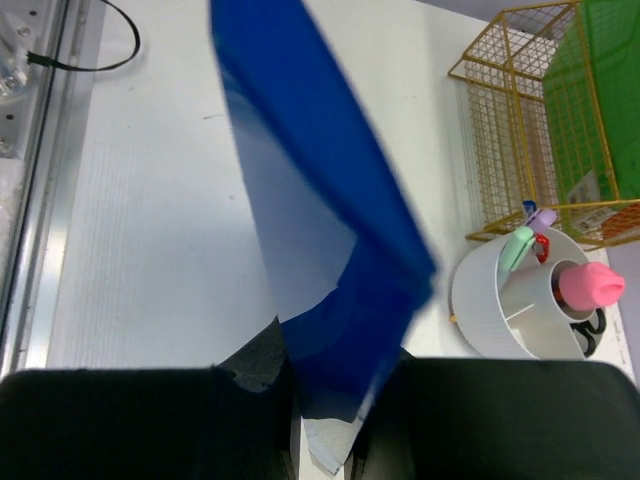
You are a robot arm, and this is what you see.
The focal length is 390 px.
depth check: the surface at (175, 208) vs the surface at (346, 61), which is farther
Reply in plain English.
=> The surface at (346, 61) is the more distant one.
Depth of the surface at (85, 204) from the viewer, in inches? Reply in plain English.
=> 14.5 inches, roughly.
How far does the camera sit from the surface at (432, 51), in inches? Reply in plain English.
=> 22.6 inches from the camera.
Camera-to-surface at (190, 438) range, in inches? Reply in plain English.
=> Roughly 1.3 inches from the viewpoint.
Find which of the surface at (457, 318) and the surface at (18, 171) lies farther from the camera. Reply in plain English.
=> The surface at (457, 318) is further away.
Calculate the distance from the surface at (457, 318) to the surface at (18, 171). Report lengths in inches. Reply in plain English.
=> Looks like 18.2 inches.
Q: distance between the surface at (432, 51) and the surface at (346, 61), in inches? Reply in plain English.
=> That's roughly 5.8 inches.
